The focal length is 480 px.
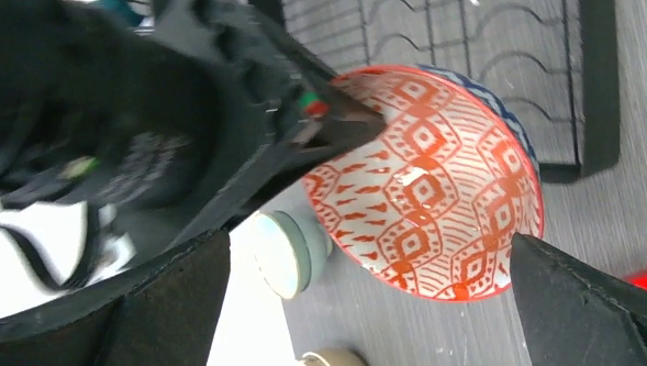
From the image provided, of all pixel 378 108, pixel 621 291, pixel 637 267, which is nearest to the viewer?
pixel 621 291

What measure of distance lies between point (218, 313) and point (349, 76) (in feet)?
0.369

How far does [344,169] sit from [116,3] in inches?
10.92

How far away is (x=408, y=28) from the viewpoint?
435 millimetres

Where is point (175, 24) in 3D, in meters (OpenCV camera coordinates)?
(-0.054, -0.059, 0.182)

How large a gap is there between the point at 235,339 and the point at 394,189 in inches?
25.43

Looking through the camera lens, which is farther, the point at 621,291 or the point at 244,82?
the point at 244,82

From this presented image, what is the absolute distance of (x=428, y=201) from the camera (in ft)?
0.787

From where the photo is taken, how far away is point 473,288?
0.217 meters

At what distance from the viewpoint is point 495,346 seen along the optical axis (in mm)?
454

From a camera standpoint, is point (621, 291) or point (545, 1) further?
point (545, 1)

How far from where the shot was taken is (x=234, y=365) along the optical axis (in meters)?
0.803

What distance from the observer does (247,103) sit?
0.519ft

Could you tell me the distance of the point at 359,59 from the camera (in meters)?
0.500

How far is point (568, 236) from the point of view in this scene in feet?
1.204

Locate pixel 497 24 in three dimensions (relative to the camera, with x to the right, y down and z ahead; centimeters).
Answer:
(13.8, -12.5, 36.1)

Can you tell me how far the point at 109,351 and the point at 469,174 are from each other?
17.3 centimetres

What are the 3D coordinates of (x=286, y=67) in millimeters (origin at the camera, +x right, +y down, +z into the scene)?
(-12, -38, 160)

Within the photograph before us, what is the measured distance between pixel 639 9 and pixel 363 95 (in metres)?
0.221

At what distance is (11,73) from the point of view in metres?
0.110

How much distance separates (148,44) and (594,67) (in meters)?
0.254

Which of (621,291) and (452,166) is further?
(452,166)

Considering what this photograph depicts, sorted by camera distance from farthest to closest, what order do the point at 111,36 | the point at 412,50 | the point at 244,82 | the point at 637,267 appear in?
the point at 412,50 → the point at 637,267 → the point at 244,82 → the point at 111,36
